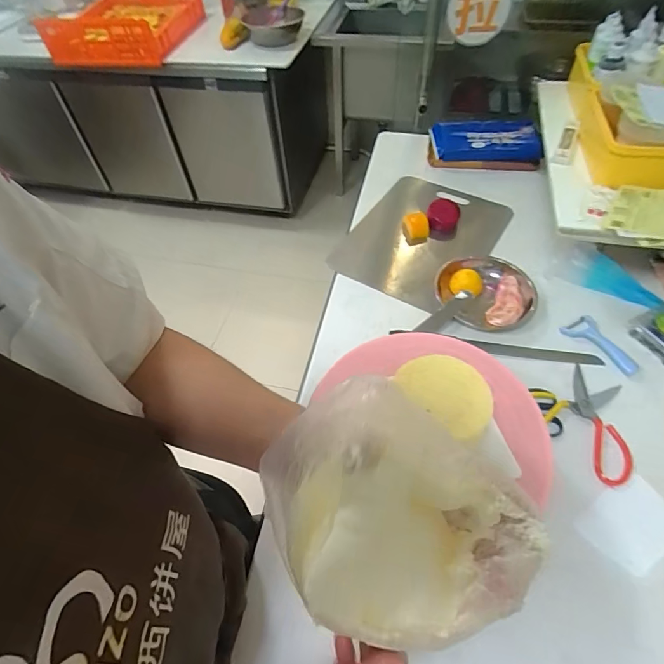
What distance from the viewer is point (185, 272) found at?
2160 mm

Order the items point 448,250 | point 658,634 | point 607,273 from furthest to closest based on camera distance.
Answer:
1. point 448,250
2. point 607,273
3. point 658,634

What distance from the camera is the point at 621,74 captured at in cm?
85.4

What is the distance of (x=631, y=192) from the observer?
0.750 meters

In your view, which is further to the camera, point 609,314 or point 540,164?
point 540,164

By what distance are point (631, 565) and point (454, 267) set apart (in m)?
0.552

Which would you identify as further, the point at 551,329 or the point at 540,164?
the point at 540,164

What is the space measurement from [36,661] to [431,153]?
1203 millimetres

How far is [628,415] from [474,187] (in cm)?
68.7

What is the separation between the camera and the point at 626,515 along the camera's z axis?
57.2 cm

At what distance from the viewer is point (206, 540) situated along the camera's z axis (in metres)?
0.382

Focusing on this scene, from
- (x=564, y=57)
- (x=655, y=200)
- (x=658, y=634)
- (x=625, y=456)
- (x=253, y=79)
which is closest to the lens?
(x=658, y=634)

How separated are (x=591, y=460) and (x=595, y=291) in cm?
36.9

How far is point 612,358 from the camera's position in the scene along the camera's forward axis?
0.728 metres

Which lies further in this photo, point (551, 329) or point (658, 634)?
point (551, 329)

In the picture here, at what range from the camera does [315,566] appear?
7.20 inches

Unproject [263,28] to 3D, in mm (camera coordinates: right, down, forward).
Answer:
(-298, -1323, 1813)

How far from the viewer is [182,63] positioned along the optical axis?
1.802 meters

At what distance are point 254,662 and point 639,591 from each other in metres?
0.477

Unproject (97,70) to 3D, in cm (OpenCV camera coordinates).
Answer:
(-110.1, -122.9, 195.0)

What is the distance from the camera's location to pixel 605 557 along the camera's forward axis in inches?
21.50

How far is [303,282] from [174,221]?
842 millimetres

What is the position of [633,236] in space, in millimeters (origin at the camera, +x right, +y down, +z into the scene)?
(494, -156, 680)
